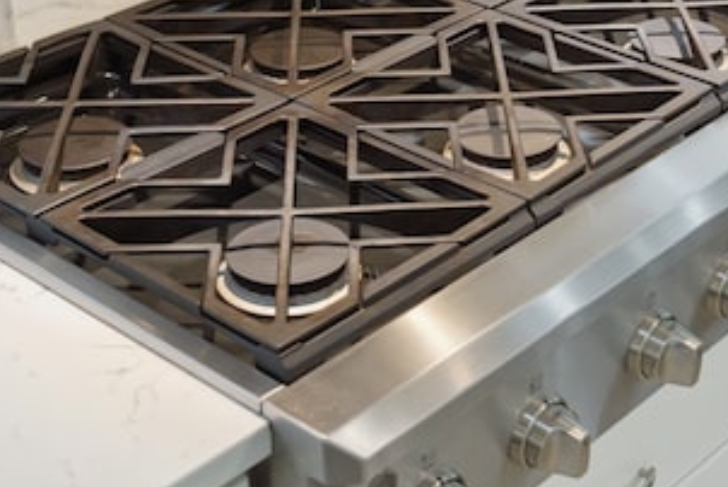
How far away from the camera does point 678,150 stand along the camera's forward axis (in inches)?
51.8

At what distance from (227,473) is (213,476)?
0.01 m

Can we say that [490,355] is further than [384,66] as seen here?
No

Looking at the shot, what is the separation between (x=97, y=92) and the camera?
149 cm

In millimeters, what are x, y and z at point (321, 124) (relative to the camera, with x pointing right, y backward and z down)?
(-35, -1340, -101)

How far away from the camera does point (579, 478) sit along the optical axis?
127 cm

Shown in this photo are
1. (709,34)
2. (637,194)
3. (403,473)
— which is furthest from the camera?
(709,34)

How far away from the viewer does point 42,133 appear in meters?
1.34

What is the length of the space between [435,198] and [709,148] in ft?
0.81

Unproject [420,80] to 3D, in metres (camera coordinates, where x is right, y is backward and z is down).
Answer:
(0.05, -1.44, -0.15)

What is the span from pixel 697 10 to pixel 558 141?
1.17 feet

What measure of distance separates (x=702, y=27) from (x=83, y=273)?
0.68m

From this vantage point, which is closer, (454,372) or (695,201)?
(454,372)

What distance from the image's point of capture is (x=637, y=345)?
1.24 m

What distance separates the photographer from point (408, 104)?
54.2 inches

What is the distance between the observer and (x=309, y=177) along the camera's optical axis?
1332 millimetres

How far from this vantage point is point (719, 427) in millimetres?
1563

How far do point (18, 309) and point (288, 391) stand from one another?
0.23m

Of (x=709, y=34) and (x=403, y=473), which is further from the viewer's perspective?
(x=709, y=34)

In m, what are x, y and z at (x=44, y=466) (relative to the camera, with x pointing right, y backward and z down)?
(-0.20, -1.01, 0.14)

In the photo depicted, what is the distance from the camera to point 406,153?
1.28 m

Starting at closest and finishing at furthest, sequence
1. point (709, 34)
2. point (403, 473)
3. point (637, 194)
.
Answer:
1. point (403, 473)
2. point (637, 194)
3. point (709, 34)

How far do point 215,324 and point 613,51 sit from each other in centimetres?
54
